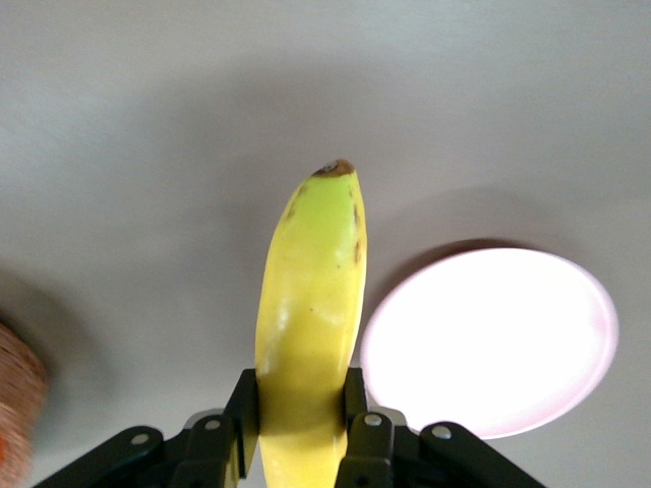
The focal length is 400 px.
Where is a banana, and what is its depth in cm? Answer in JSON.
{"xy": [315, 269], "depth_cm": 12.8}
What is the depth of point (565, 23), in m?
0.236
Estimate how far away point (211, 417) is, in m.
0.118
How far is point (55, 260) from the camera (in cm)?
32.6
